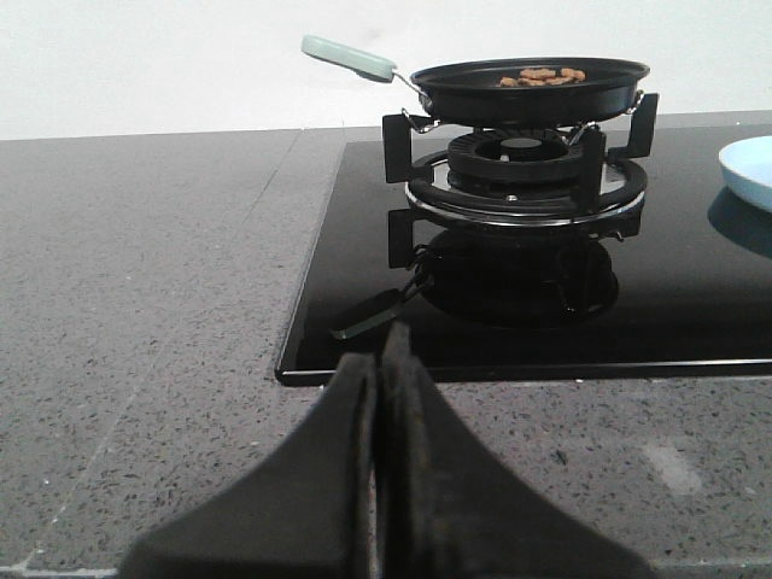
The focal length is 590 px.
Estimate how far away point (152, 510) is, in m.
0.193
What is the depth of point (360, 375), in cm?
10.7
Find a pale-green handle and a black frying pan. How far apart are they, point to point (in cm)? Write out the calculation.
Pale-green handle: pixel (374, 66), depth ~ 39.1 cm
Black frying pan: pixel (471, 105), depth ~ 37.3 cm
Gap across the image ~ 6.8 cm
Depth gap = 39.1 - 37.3 = 1.8 cm
Total distance = sqrt(gap across the image**2 + depth gap**2) = sqrt(6.8**2 + 1.8**2) = 7.0 cm
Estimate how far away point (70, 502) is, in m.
0.198
